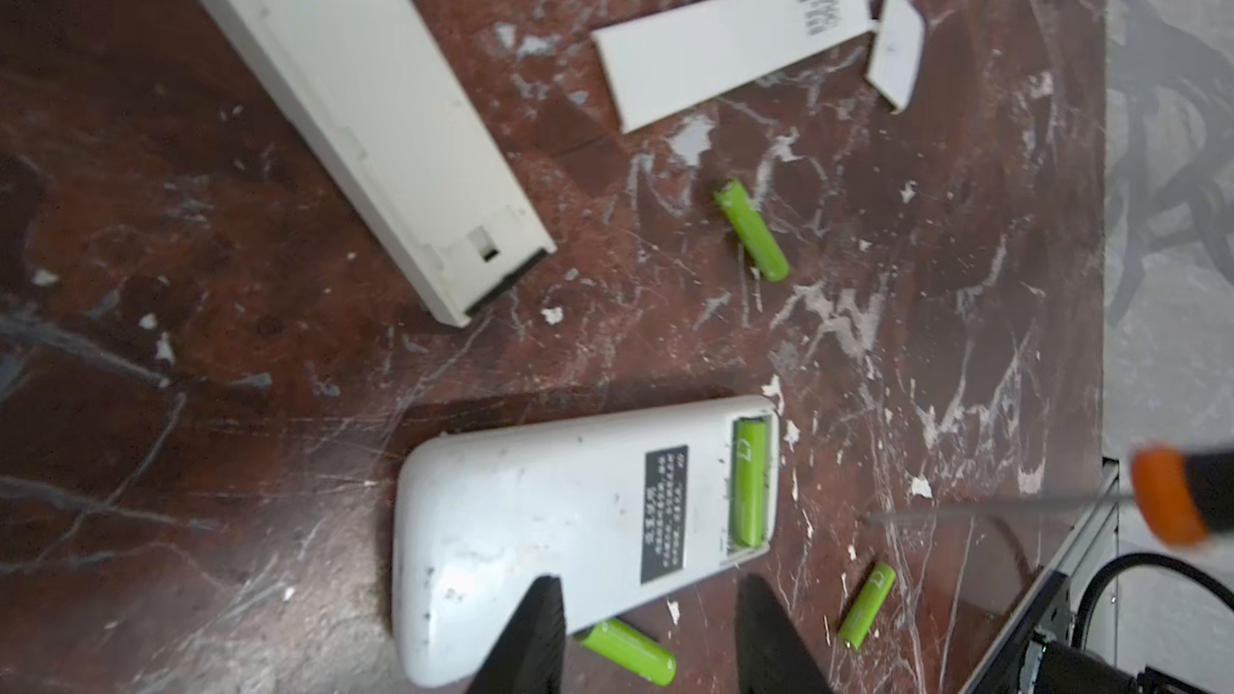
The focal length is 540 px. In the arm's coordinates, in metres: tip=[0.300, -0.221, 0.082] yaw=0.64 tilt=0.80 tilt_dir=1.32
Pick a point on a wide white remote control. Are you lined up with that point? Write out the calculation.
Wide white remote control: at (550, 529)
Going straight down, the gripper lands at: (508, 516)
Offset right in the picture: about 0.012 m
Offset up in the picture: about -0.005 m
Picture right, in the arm's axes = (cos(yaw), sin(yaw)) = (cos(0.64), sin(0.64)) = (0.802, 0.597)
Picture up, in the arm's axes = (-sin(yaw), cos(yaw)) = (-0.597, 0.802)
Move = offset right * picture right + offset up * picture up = 0.012 * (0.802, 0.597) + (-0.005) * (-0.597, 0.802) = (0.013, 0.003) m
Goal = tip + move = (0.300, -0.221) + (0.013, 0.003) = (0.313, -0.218) m
Distance to move = sqrt(0.013^2 + 0.003^2) = 0.013 m
Lined up (within 0.02 m)? 0.013 < 0.02, so yes
